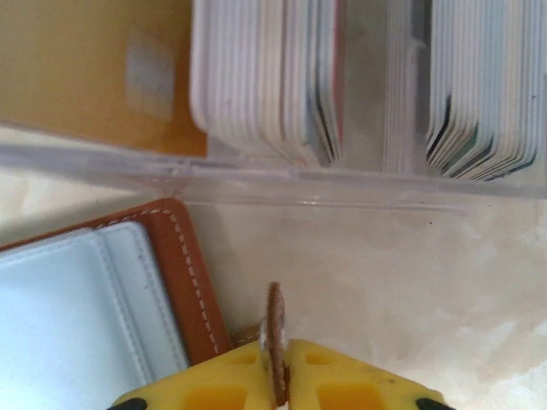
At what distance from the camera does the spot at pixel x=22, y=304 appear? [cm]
9.1 centimetres
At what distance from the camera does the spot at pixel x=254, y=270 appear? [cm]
11.0 centimetres
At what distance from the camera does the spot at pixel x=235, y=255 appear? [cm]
10.9 centimetres
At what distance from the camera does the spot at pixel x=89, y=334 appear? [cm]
9.4 centimetres
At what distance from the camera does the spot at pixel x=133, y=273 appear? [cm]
9.6 centimetres
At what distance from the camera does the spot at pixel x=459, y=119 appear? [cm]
6.2 centimetres
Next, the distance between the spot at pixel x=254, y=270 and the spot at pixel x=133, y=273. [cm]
3.2 centimetres
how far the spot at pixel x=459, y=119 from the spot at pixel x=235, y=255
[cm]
6.8 centimetres
